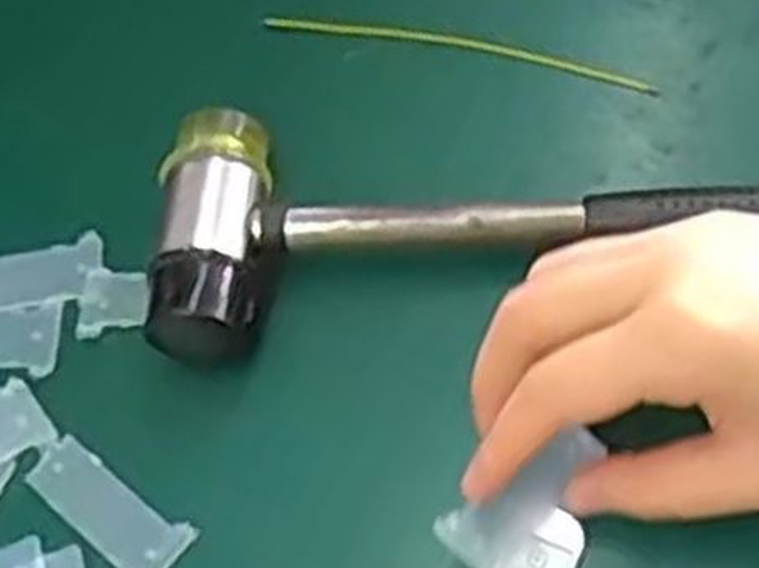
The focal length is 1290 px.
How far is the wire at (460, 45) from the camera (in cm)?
41.3
